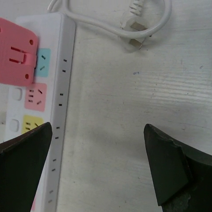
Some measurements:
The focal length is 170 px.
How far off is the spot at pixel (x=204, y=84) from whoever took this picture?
6.7 inches
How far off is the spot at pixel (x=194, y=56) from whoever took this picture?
6.8 inches
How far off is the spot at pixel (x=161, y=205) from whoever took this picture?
4.2 inches
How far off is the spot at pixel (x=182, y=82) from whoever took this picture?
7.0 inches
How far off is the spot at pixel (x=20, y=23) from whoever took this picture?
8.9 inches
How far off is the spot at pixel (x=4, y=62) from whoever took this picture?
6.9 inches
